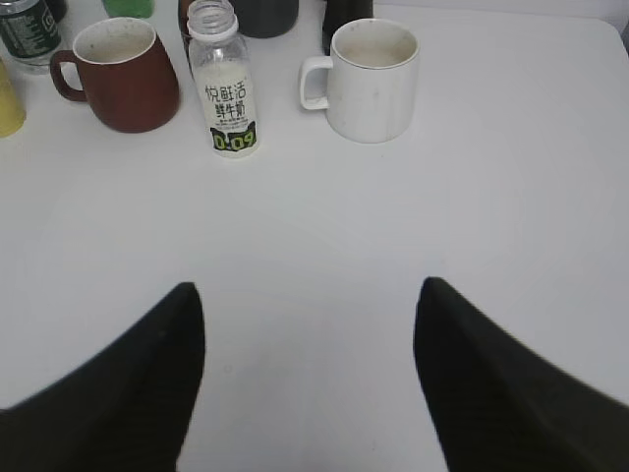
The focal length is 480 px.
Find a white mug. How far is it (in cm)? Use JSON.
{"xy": [374, 107], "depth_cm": 44.7}
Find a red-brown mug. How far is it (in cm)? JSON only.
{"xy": [128, 78], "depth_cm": 43.9}
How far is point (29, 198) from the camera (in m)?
0.440
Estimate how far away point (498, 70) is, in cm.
54.0
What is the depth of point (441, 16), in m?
0.608
